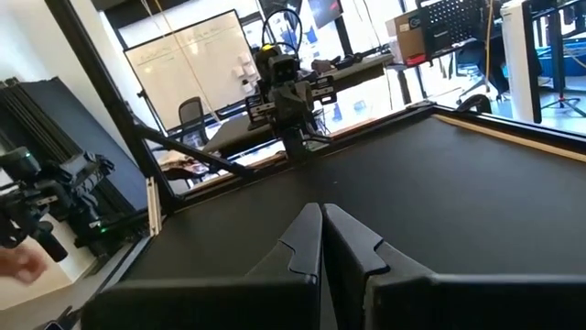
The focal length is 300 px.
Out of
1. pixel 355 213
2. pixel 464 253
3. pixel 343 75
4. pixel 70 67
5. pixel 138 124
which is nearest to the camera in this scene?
pixel 464 253

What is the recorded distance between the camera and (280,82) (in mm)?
586

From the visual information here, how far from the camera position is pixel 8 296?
2891 millimetres

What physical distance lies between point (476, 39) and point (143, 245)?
106.80 inches

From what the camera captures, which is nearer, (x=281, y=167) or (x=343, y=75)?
(x=281, y=167)

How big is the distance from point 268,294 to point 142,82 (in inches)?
153.93

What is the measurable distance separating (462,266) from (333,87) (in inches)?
15.96

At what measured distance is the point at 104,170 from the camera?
0.873m

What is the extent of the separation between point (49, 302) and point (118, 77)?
2.375 m

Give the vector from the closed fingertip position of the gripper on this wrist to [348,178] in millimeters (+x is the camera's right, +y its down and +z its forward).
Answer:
(87, 5, 485)

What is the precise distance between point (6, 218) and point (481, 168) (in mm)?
912

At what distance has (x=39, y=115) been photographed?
111.02 inches

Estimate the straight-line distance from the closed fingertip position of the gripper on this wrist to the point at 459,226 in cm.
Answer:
30.6

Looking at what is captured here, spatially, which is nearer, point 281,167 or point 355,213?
point 355,213

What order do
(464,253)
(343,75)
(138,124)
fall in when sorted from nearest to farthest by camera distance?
(464,253) < (138,124) < (343,75)

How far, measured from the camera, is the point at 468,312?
36mm

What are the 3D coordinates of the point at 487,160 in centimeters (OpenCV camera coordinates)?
(29.9, -0.8, 47.0)

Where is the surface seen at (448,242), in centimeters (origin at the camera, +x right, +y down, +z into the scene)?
(16.7, 8.6, 33.4)

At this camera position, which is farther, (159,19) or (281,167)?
(159,19)

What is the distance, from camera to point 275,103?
0.561 m

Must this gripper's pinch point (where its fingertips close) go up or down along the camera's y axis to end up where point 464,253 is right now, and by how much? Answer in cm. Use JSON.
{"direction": "down", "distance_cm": 7.3}

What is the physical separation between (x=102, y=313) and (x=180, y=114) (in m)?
3.538

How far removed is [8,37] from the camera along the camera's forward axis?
9.687 ft

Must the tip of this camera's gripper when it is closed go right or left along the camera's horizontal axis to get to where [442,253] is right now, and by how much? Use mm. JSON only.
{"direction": "right", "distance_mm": 145}

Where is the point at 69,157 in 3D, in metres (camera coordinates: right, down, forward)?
(-2.327, -0.091, 2.985)

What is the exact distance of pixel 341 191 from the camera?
55.1 cm

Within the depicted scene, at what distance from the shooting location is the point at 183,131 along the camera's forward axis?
128.85 inches
